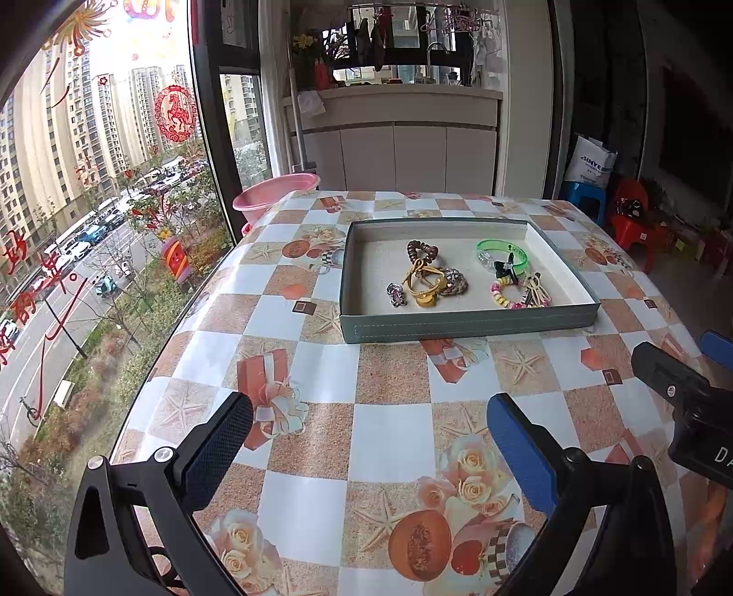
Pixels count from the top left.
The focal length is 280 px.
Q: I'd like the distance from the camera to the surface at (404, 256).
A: Around 385 mm.
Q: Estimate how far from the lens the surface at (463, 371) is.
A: Around 242 mm.
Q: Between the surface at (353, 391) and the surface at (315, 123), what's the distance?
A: Around 1524 mm.
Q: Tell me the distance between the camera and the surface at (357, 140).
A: Around 1335 mm.
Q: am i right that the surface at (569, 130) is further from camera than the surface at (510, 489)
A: Yep.
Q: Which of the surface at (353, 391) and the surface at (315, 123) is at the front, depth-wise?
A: The surface at (353, 391).
